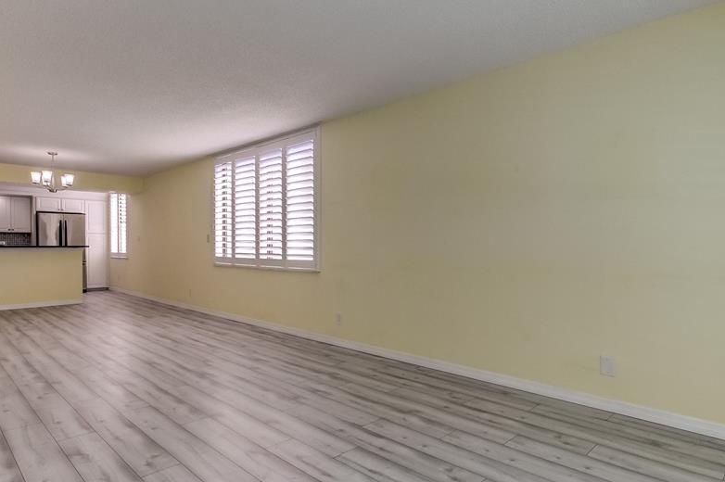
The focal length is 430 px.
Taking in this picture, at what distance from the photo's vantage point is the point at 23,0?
234 centimetres

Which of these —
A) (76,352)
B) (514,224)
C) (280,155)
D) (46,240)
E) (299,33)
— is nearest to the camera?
(299,33)

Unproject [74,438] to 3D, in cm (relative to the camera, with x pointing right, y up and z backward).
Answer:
(-166, -114, -235)

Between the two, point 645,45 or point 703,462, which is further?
point 645,45

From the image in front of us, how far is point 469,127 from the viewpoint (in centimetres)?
382

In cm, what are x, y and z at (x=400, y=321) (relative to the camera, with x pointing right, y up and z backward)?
(35, -79, -428)

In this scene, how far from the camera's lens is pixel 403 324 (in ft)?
13.9

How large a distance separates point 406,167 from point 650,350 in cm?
240

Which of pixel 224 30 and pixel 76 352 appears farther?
pixel 76 352

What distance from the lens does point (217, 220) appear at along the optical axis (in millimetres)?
6564

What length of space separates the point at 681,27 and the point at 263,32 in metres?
2.68

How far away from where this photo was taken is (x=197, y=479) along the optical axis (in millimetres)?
2008

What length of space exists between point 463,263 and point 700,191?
164 cm

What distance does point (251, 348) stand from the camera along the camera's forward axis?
4.60m

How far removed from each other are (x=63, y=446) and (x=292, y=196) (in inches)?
141

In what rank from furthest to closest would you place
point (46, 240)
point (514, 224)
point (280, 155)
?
point (46, 240), point (280, 155), point (514, 224)

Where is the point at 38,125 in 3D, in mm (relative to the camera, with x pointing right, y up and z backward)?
(-3755, 1337, -4680)

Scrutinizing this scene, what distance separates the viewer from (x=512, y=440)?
8.44 feet

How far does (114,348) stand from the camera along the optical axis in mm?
4459

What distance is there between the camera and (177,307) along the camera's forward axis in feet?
24.2

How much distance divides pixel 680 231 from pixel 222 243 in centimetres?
544

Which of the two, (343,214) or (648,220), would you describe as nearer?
(648,220)

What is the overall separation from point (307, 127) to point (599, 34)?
10.0 ft
